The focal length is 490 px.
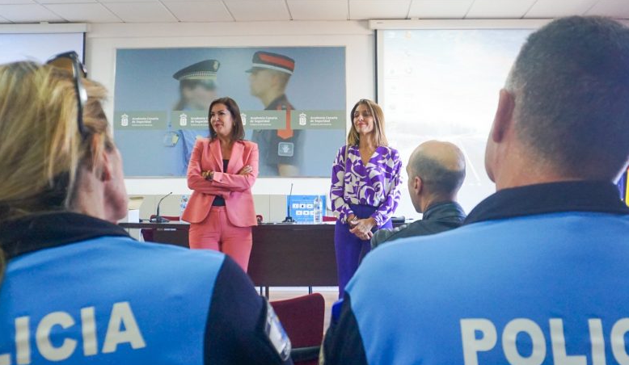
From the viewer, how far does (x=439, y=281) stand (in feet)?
1.68

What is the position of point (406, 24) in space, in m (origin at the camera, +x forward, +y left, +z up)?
(5.47, -1.04, 1.79)

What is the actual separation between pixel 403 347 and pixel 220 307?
0.72 ft

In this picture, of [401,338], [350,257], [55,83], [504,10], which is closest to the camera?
[401,338]

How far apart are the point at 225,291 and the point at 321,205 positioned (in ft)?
13.8

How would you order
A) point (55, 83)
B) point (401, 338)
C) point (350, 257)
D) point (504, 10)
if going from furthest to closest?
point (504, 10)
point (350, 257)
point (55, 83)
point (401, 338)

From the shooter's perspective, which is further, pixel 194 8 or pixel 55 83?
pixel 194 8

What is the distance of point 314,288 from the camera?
17.0 ft

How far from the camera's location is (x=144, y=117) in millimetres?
5687

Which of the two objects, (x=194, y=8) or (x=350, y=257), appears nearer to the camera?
(x=350, y=257)

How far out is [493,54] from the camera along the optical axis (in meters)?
5.42

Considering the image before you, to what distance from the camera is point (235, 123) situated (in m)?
3.35

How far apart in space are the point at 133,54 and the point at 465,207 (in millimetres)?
4208

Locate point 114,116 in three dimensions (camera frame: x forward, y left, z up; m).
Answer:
(5.70, 2.27, 0.75)

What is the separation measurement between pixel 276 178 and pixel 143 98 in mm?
1787

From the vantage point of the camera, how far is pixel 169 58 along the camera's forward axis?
18.8ft

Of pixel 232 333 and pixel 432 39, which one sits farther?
pixel 432 39

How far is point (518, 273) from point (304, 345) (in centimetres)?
120

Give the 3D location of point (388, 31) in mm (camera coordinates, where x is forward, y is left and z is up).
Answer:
(5510, -847, 1717)

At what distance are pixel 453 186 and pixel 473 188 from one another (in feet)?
12.3

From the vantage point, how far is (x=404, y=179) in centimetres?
531

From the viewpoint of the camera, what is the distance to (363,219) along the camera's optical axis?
3015 millimetres

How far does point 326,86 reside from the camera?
18.3 feet
